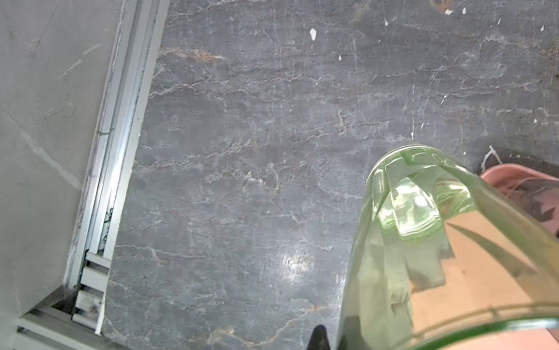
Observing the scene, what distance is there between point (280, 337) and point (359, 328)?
329mm

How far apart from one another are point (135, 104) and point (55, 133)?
0.301 feet

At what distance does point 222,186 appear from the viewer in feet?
1.192

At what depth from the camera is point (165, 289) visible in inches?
15.76

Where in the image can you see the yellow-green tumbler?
(480,286)

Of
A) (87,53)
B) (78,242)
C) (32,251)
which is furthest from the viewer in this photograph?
(78,242)

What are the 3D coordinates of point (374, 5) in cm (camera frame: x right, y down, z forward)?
(9.1, -15.1, 29.2)

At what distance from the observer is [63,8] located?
1.168ft

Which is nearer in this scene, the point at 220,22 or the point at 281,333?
the point at 220,22

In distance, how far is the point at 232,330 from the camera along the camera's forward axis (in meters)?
0.386

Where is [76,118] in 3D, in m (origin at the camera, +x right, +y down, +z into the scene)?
(-0.222, -0.061, 0.419)

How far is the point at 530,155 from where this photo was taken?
0.272 metres

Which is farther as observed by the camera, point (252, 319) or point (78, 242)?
point (78, 242)

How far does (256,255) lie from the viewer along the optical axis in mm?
365

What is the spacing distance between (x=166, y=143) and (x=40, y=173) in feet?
0.463

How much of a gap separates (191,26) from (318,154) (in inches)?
6.91

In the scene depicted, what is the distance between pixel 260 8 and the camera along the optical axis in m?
0.324

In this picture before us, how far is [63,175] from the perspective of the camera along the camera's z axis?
432mm
